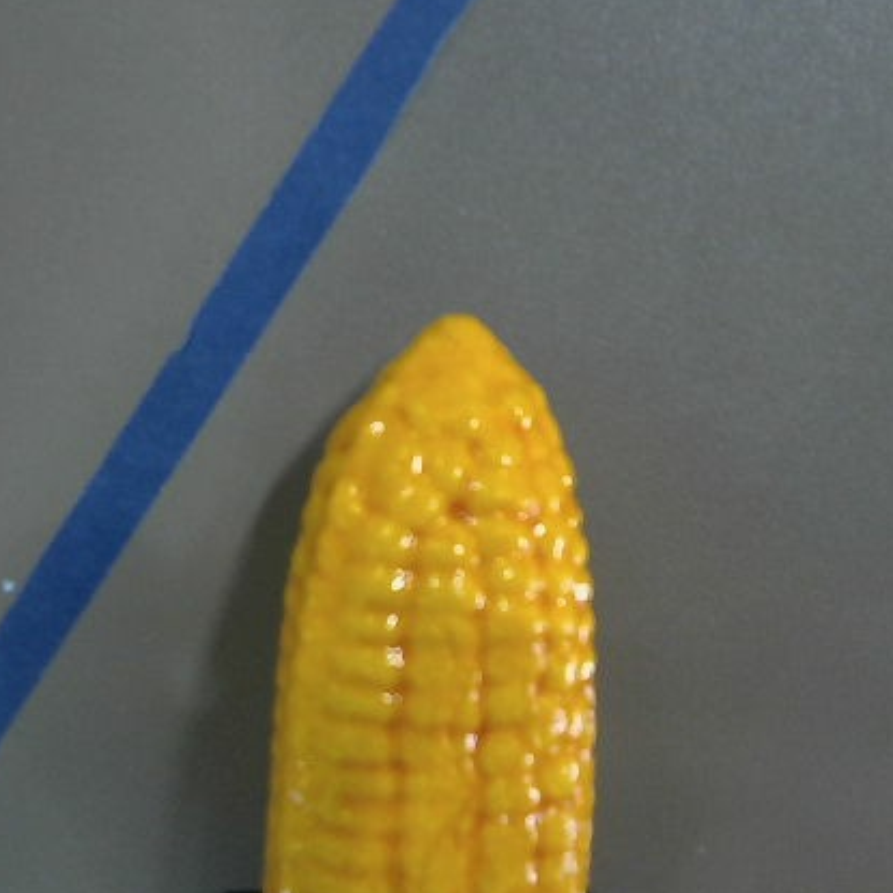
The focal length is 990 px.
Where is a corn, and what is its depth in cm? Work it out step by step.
Position in the image: (435, 693)
Edge pixels: (285, 618), (592, 618)
Apparent span = 592 − 285 = 307 px
Actual span ≈ 3.8 cm
Distance from the camera = focal length × actual span ÷ apparent span = 990 × 3.8 ÷ 307 = 12.3 cm
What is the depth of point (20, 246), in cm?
15.1
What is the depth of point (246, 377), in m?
0.151
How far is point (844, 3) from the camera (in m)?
0.141
